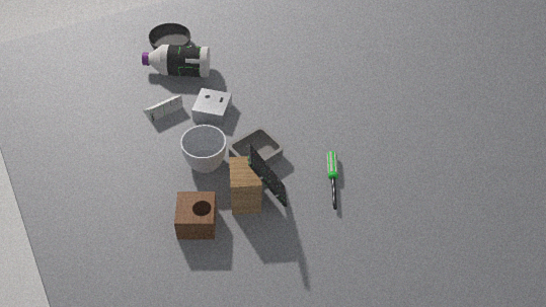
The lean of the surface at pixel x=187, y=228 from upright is 2°.
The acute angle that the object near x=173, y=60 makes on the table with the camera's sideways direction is 2°.
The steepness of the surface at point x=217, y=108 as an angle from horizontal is 1°.
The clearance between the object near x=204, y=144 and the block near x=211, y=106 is 2.6 in.
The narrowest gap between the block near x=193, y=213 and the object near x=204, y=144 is 2.7 in.
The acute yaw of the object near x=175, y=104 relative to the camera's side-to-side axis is 37°.
